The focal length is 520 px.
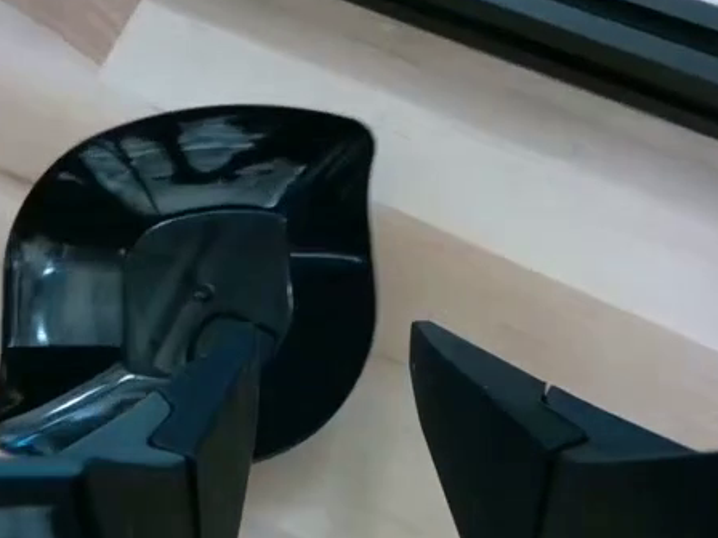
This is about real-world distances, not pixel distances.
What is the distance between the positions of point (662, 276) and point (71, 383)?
151 millimetres

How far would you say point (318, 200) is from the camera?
0.437ft

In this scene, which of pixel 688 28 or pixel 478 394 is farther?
pixel 688 28

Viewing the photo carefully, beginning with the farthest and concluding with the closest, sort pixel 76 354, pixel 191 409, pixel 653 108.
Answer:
pixel 653 108 → pixel 76 354 → pixel 191 409

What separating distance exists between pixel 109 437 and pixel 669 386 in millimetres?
130

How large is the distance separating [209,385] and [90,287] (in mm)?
75

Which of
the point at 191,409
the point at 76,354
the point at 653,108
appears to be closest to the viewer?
the point at 191,409

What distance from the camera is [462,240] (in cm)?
14.2

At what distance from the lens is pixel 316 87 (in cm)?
14.9

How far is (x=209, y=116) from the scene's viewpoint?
0.13 metres

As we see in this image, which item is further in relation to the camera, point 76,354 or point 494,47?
point 494,47

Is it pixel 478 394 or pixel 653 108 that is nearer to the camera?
pixel 478 394

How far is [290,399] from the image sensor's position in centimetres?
12.6

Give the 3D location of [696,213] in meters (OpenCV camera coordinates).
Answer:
(0.086, -0.014, 0.143)

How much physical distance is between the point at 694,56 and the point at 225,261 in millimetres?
125

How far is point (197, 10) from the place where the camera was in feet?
0.50

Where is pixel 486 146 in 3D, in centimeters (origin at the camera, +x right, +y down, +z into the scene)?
(3.4, -3.3, 14.6)

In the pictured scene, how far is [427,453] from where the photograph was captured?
0.13m

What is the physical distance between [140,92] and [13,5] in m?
0.06

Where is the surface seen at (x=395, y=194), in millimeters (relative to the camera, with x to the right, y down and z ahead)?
(9, -20, 144)

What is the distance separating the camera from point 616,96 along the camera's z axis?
0.15 metres

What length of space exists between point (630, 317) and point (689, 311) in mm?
14

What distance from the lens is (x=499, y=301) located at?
13.9 centimetres
